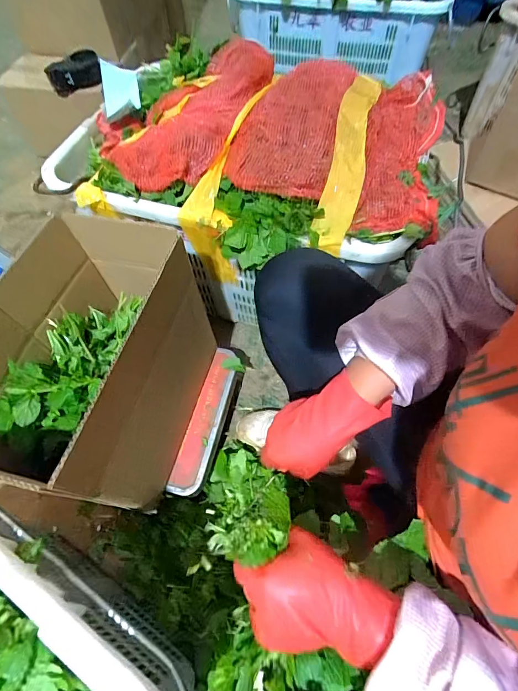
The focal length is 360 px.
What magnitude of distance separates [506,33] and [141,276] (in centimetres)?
120.9

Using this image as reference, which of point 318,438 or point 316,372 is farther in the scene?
point 316,372

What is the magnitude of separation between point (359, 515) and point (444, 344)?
0.312 metres

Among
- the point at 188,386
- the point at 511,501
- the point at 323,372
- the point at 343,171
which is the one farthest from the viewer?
the point at 188,386

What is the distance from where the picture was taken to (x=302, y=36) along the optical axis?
1.068m

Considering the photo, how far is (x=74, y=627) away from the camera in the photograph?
1.069 feet

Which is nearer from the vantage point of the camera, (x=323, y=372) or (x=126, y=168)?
(x=323, y=372)

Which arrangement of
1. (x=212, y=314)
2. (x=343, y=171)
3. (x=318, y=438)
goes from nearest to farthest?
(x=318, y=438)
(x=343, y=171)
(x=212, y=314)

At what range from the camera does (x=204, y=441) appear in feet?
2.107

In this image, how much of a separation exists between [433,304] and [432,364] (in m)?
0.057

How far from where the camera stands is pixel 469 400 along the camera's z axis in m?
0.231

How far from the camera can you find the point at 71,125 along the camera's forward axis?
94.3 centimetres

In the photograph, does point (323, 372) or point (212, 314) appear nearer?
point (323, 372)

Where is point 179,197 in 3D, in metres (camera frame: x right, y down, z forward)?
(-0.130, -0.240, 0.580)

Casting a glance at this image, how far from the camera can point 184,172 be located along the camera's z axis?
0.561 m

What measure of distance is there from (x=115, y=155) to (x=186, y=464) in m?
0.538

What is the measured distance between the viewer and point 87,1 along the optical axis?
0.888 metres

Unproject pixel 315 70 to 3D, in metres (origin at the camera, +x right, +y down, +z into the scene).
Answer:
(0.104, -0.509, 0.661)

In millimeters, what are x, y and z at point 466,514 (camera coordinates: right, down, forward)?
(125, 102, 215)

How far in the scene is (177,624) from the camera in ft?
1.814

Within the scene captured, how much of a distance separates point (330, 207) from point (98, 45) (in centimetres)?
101.5

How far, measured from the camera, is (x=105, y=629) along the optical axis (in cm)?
41.8

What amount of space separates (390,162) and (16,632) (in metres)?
0.791
